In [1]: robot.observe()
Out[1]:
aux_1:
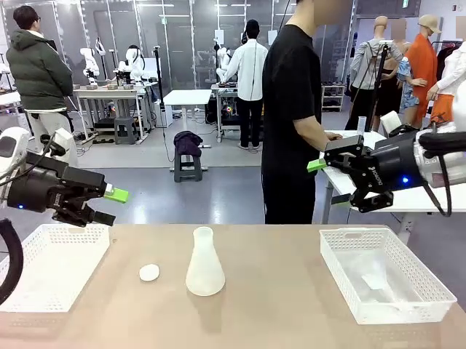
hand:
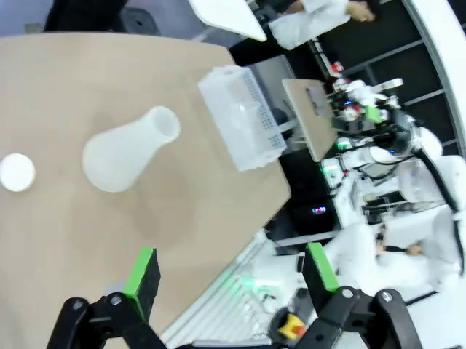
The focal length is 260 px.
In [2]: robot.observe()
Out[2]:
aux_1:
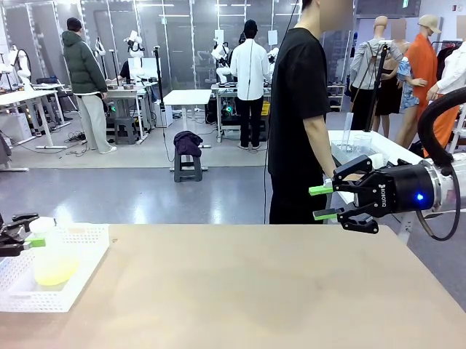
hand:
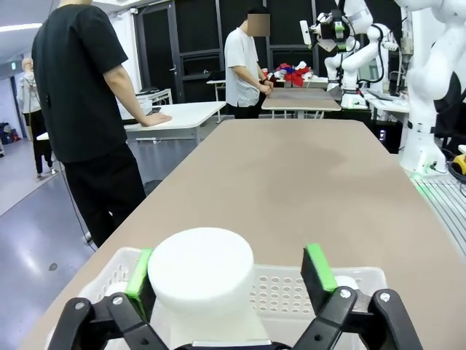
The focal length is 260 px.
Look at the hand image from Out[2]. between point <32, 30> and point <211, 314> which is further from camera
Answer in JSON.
{"answer": "point <32, 30>"}
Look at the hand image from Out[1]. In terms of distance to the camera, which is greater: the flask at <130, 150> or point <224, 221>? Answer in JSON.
{"answer": "point <224, 221>"}
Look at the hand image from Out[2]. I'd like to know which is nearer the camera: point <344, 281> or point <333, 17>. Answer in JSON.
{"answer": "point <344, 281>"}
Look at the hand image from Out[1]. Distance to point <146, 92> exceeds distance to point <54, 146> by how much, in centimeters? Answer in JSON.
{"answer_cm": 18}
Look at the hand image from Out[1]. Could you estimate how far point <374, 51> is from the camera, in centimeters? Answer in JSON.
{"answer_cm": 363}
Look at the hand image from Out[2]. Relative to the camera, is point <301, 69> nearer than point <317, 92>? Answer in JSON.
{"answer": false}
